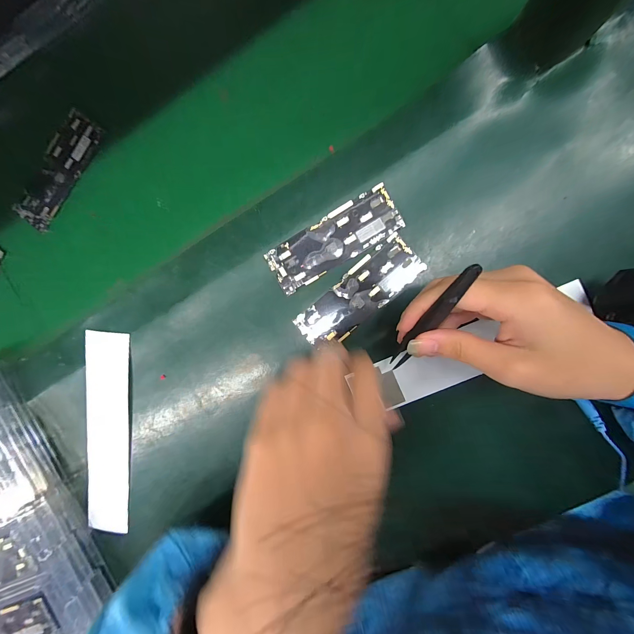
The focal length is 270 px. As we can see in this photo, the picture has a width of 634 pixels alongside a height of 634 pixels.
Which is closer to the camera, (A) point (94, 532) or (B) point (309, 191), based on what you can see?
(B) point (309, 191)

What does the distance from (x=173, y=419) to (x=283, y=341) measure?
0.143 meters

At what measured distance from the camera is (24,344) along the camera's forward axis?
11.91 inches

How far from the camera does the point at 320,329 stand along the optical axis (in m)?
0.258

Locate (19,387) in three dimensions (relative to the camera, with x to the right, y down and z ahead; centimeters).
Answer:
(-31.9, 7.6, 29.3)

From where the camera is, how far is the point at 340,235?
0.250 metres

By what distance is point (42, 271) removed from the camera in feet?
0.971

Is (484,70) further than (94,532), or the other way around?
(94,532)

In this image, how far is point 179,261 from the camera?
0.859 ft

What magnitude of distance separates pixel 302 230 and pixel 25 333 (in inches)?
13.07

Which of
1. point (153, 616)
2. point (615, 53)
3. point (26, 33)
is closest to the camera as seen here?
point (153, 616)

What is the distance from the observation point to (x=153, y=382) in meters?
0.279

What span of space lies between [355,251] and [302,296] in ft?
0.212

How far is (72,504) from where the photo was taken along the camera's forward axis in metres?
0.292

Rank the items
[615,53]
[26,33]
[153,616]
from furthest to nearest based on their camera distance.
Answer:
[26,33]
[615,53]
[153,616]

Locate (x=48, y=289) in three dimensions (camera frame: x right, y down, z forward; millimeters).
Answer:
(-293, -30, 299)

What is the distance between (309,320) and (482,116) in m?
0.229

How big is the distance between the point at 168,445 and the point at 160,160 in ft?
0.965

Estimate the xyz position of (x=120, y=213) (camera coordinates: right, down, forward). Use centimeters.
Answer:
(-21.2, -11.1, 29.4)

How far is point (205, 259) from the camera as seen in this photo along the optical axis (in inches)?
10.26

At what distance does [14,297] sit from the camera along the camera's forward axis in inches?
11.71

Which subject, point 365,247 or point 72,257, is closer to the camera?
point 365,247

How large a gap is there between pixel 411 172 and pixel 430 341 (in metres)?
0.155
